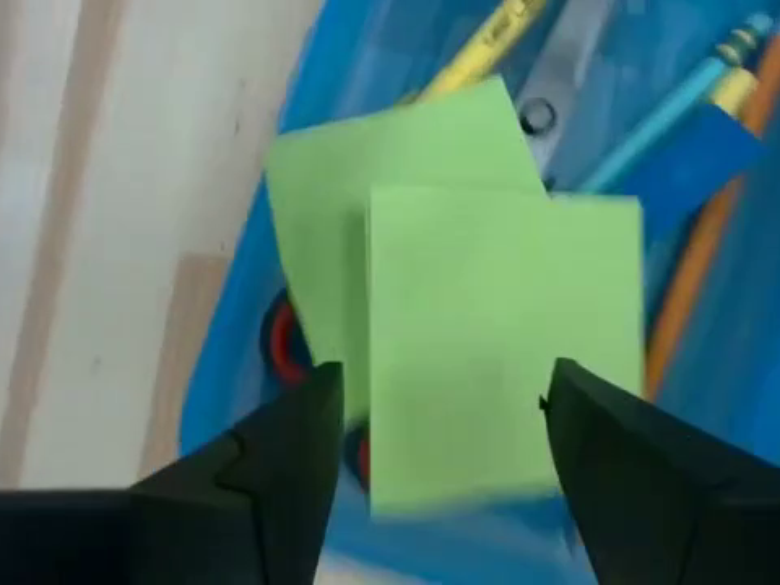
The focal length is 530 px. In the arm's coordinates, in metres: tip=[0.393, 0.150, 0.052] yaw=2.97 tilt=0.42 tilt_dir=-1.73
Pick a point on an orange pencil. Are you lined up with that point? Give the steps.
Orange pencil: at (684, 290)
Spot straight below the gripper: (440, 377)
Offset right in the image ≈ 0.080 m
Offset up in the image ≈ 0.024 m
Image right, in the arm's axes = (cos(yaw), sin(yaw)) = (cos(2.97), sin(2.97)) = (-0.985, 0.171)
Image up, in the arm's axes = (-sin(yaw), cos(yaw)) = (-0.171, -0.985)
Move = offset right × image right + offset up × image up = 0.080 × (-0.985, 0.171) + 0.024 × (-0.171, -0.985) = (-0.083, -0.010) m
New position = tip + move = (0.393, 0.150) + (-0.083, -0.010) = (0.310, 0.140) m
Length of the move = √((-0.083)² + (-0.010)²) = 0.084 m
Lined up (within 0.02 m)? 0.084 ≥ 0.02, so no
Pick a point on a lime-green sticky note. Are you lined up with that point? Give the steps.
Lime-green sticky note: at (507, 281)
Spot straight below the gripper: (440, 377)
Offset right in the image ≈ 0.016 m
Offset up in the image ≈ 0.023 m
Image right, in the arm's axes = (cos(yaw), sin(yaw)) = (cos(2.97), sin(2.97)) = (-0.985, 0.171)
Image up, in the arm's axes = (-sin(yaw), cos(yaw)) = (-0.171, -0.985)
Move = offset right × image right + offset up × image up = 0.016 × (-0.985, 0.171) + 0.023 × (-0.171, -0.985) = (-0.020, -0.020) m
New position = tip + move = (0.393, 0.150) + (-0.020, -0.020) = (0.373, 0.130) m
Length of the move = √((-0.020)² + (-0.020)²) = 0.028 m
Lined up (within 0.02 m)? 0.028 ≥ 0.02, so no
